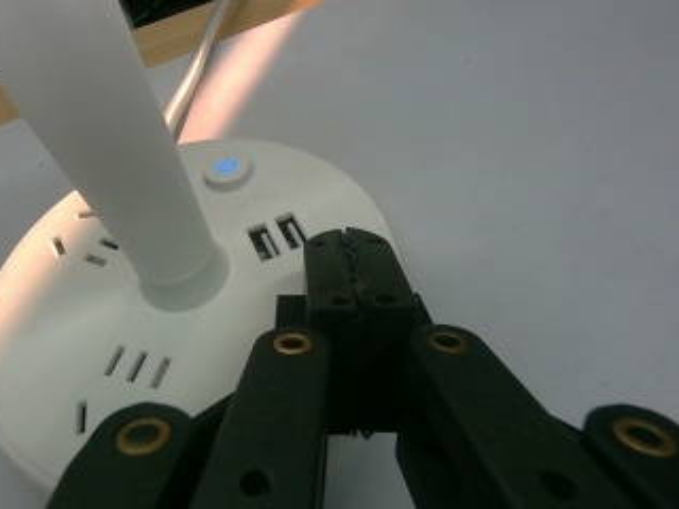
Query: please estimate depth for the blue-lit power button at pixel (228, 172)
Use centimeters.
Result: Somewhere near 14.5 cm.
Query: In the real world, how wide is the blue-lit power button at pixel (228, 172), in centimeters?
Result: Somewhere near 1.5 cm.
